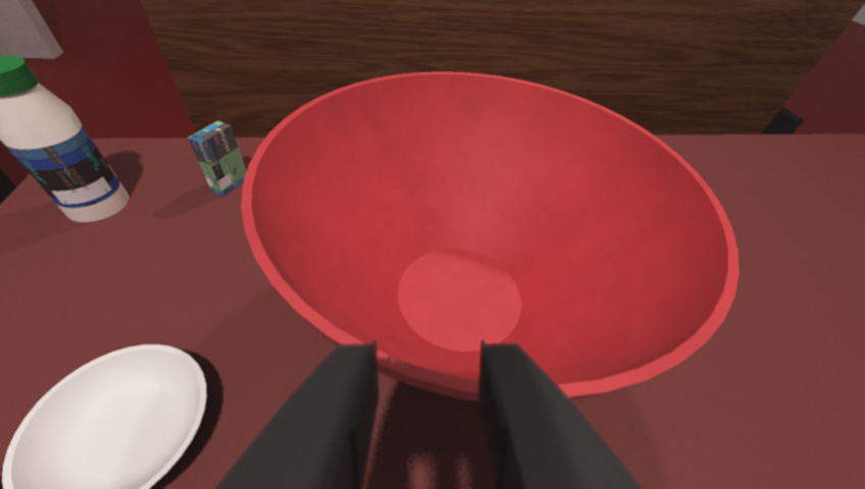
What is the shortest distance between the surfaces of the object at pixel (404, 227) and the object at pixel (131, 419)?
Around 81mm.
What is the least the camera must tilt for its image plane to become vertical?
Around 47 deg.
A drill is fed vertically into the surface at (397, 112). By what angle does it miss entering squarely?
Around 67 deg.
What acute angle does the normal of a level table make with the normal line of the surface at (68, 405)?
Around 47 deg.
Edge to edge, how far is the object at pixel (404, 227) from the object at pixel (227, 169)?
Around 121mm.
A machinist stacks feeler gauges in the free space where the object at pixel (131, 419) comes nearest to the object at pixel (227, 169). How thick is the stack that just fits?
Around 154mm.
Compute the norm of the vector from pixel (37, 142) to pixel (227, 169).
Around 115mm.
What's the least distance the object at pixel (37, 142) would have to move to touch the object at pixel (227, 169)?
Around 65mm.
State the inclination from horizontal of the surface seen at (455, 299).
Around 0 deg.
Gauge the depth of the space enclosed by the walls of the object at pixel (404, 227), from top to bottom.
Around 113mm.
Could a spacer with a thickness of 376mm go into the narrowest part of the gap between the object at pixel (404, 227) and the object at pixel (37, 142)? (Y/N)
N.
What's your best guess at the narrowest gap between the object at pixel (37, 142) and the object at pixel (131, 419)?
Around 149mm.
